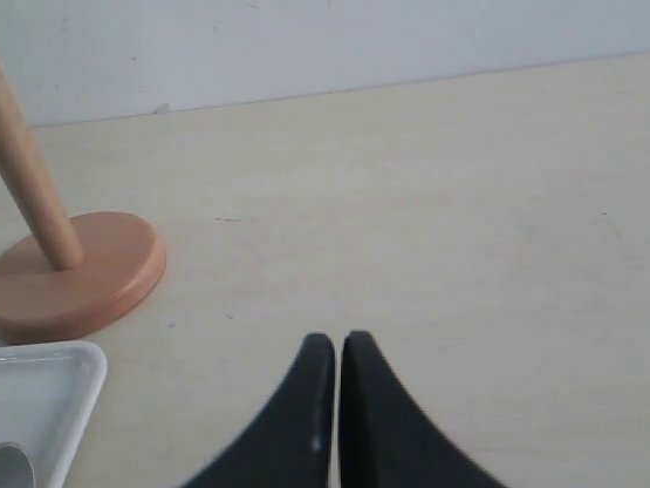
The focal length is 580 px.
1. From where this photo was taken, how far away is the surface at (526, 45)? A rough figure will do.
61 cm
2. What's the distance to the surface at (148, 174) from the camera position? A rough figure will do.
56 cm
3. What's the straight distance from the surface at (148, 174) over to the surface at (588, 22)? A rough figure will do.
48 cm
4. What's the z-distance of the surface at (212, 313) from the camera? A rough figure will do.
39 cm
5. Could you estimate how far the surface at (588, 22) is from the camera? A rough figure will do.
60 cm
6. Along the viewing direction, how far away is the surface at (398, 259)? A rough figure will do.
41 cm
